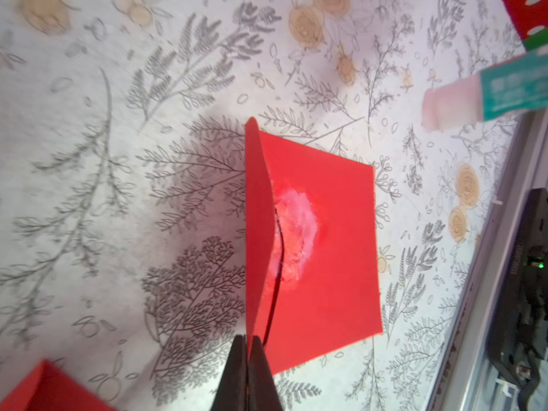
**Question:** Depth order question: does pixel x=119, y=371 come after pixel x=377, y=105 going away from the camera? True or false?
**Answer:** false

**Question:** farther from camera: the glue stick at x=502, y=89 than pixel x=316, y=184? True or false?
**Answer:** false

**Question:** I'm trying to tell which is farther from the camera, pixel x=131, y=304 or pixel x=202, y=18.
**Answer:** pixel x=202, y=18

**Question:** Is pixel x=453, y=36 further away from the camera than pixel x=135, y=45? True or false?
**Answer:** true

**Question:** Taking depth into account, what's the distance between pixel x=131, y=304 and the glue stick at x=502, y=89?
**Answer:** 6.8 in

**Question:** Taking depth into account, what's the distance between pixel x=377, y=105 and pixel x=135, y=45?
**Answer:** 6.3 in

